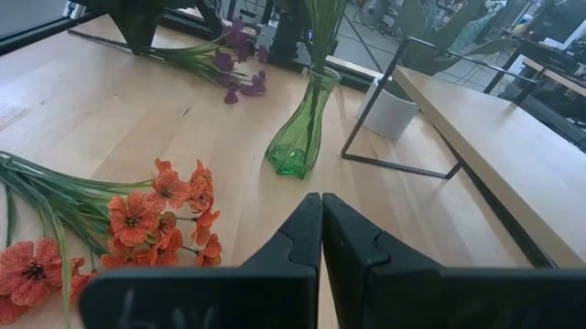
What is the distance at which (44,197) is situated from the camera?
0.222 metres

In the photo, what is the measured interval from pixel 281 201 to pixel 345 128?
0.237 meters

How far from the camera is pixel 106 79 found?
39.8 centimetres

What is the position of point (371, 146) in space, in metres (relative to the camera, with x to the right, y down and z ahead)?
(0.127, -0.029, 0.491)

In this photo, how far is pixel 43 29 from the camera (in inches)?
17.29

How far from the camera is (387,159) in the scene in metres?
0.478

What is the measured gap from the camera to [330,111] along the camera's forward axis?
54.8 centimetres

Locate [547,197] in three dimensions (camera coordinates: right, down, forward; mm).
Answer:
(171, 23, 200)

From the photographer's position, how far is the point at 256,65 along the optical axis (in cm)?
60.2

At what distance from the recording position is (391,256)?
6.4 cm

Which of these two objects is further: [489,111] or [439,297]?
[489,111]

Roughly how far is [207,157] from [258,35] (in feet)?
1.371

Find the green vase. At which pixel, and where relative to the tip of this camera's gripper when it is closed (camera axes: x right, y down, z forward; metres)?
(298, 132), offset (-0.006, -0.055, 0.243)

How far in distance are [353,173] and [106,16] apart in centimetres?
53.9

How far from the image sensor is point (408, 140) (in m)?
0.561

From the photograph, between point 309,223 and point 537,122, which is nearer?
point 309,223

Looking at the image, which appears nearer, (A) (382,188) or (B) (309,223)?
(B) (309,223)

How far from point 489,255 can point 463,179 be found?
0.557 ft
